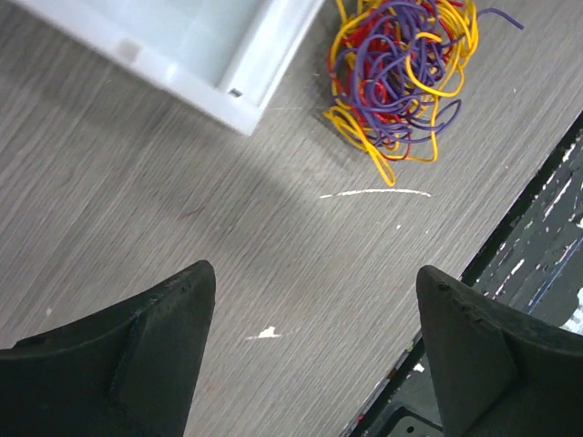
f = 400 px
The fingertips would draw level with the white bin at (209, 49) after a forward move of 0.12 m.
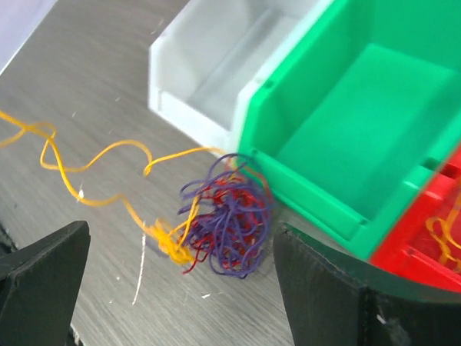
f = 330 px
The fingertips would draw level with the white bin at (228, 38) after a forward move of 0.26 m.
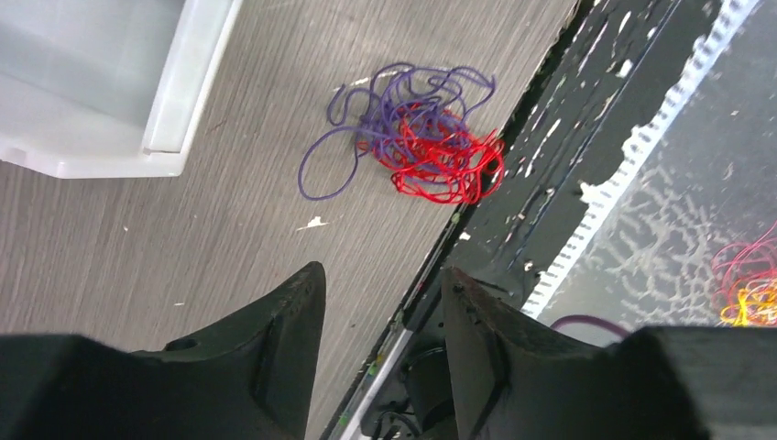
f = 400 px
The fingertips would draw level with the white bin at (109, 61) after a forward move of 0.13 m.
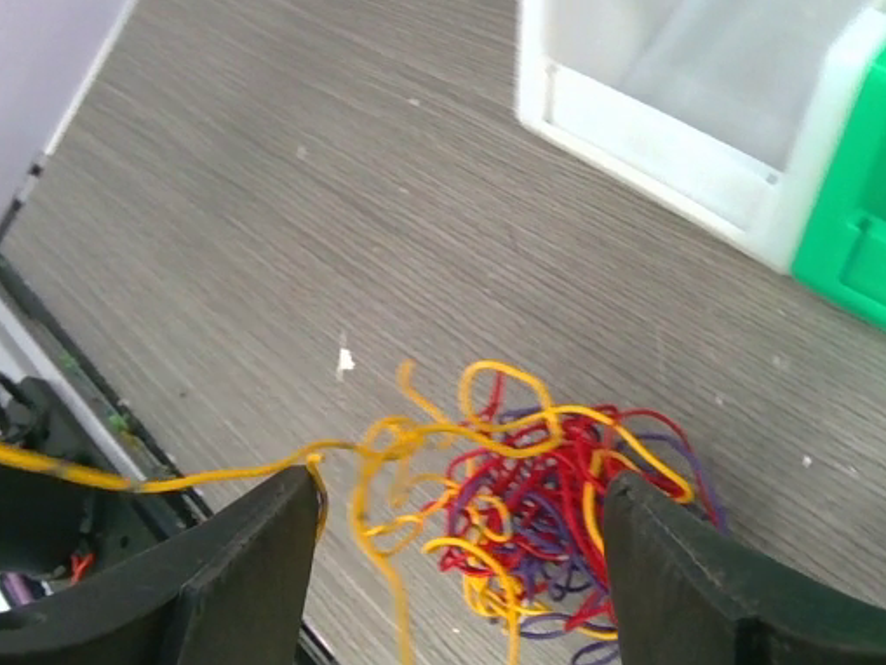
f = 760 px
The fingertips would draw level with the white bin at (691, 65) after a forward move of 0.20 m.
